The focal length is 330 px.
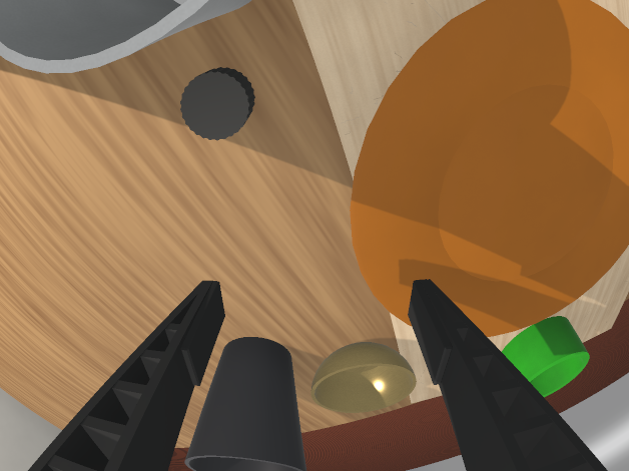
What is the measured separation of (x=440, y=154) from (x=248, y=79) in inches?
4.23

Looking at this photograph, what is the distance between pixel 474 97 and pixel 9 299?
0.45m

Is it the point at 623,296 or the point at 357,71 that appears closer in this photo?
the point at 357,71

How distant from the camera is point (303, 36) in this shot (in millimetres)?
139

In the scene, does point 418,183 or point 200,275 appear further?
point 200,275

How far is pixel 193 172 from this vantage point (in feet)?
0.59

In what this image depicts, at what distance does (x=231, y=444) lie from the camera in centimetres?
17.6

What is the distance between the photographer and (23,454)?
38.6 cm

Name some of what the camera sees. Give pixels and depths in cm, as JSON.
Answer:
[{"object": "cap", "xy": [217, 103], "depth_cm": 14.0}, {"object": "plate", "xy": [502, 162], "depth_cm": 17.2}, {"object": "cup", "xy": [249, 414], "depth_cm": 19.8}, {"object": "bowl", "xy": [363, 381], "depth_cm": 28.9}]

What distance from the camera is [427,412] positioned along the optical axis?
7.716 feet

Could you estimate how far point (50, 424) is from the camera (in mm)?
486

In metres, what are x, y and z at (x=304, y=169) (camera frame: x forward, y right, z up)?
(0.180, -0.005, 0.036)

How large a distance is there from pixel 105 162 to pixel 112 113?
3.3cm

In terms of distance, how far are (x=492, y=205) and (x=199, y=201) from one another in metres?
0.18

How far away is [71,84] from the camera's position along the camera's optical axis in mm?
142

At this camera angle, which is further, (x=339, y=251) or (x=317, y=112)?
(x=339, y=251)

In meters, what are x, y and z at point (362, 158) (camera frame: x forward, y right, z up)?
(0.159, 0.023, 0.038)

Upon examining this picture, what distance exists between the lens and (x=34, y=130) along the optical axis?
15.4 cm
